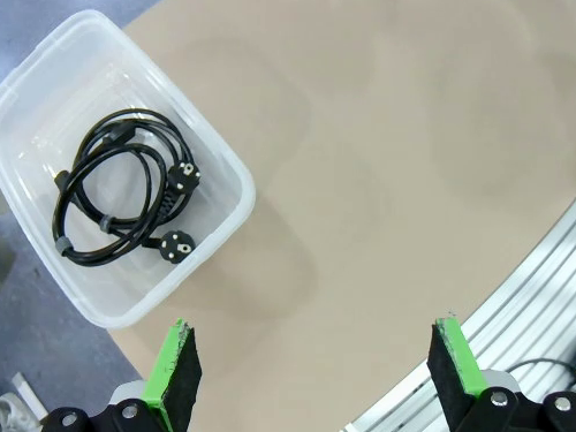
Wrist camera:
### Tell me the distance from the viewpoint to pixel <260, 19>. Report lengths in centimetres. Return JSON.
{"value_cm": 52.9}

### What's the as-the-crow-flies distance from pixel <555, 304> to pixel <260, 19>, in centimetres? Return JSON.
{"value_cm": 64.8}

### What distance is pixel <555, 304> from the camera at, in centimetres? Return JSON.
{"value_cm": 59.4}

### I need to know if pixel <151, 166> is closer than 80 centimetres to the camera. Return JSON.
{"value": true}

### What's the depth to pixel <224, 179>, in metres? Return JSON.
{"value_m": 0.491}

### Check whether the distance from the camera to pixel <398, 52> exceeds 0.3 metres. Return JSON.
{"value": true}

